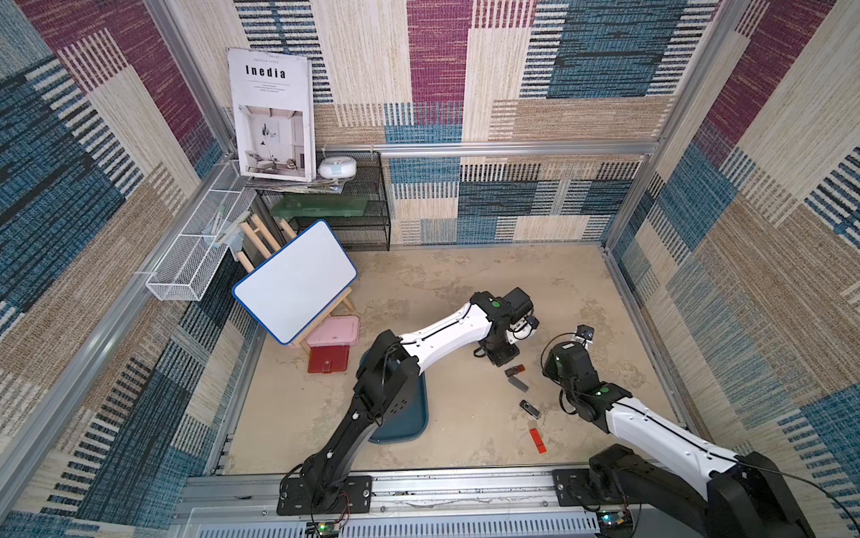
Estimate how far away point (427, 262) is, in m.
1.197
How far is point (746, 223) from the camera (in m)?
0.717
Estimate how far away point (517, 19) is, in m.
0.736
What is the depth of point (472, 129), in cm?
94.0
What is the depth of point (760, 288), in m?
0.688
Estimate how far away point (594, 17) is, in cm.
73.7
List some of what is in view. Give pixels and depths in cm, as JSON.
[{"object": "red usb flash drive", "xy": [535, 437], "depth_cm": 82.9}, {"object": "white wire basket", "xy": [184, 275], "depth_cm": 70.9}, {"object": "grey usb flash drive", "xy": [512, 379], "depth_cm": 91.2}, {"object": "Inedia magazine", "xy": [275, 92], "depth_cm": 77.5}, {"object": "green board on shelf", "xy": [289, 206], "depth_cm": 101.1}, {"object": "black wire mesh shelf", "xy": [371, 233], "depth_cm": 121.8}]
